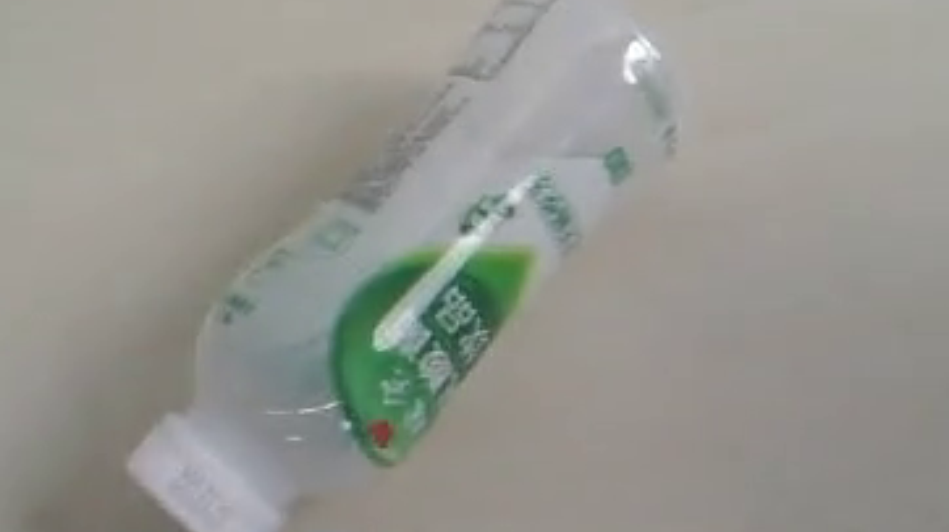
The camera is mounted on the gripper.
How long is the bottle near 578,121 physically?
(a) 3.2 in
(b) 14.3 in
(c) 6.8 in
c
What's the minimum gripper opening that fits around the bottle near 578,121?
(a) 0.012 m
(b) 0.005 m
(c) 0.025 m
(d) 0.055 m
d
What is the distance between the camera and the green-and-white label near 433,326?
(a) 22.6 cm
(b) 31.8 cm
b
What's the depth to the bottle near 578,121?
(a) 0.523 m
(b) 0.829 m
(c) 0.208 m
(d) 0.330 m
d
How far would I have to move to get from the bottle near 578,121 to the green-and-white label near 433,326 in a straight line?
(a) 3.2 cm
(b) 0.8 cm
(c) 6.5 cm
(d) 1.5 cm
c
